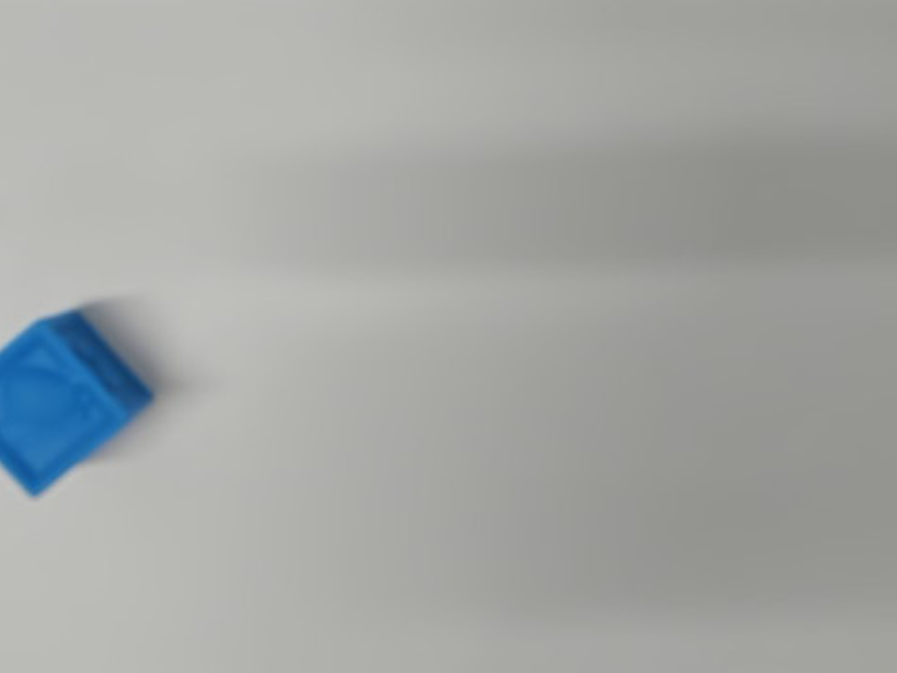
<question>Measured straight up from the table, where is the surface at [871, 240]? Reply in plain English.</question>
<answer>Its height is 0 mm.</answer>
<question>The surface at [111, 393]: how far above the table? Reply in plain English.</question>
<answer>Its height is 46 mm.</answer>
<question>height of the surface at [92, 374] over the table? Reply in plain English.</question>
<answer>It's 48 mm up.</answer>
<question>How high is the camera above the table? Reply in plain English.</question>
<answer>It's 440 mm up.</answer>
